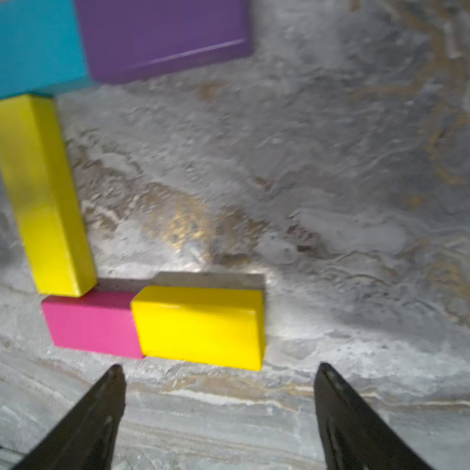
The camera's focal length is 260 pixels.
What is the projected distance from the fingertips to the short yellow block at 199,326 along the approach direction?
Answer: 2.5 cm
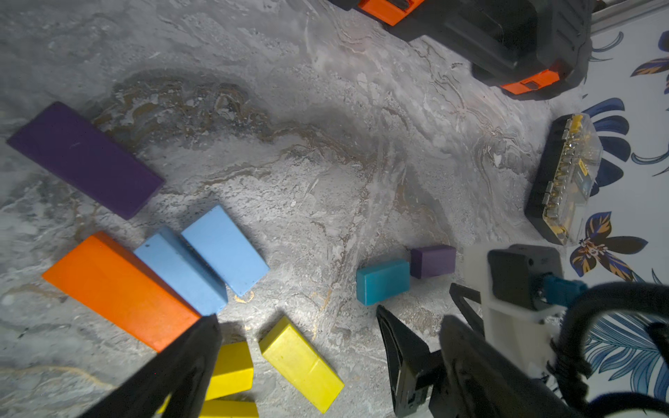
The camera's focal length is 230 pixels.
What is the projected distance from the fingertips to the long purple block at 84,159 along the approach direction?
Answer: 5.9 cm
